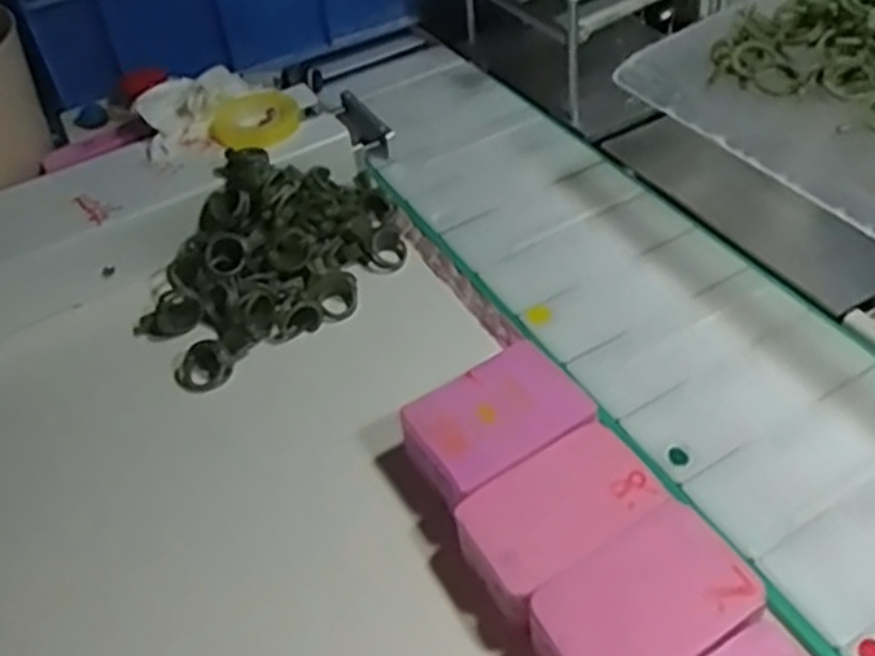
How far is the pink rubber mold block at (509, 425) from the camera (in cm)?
37.0
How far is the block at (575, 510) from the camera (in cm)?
33.7
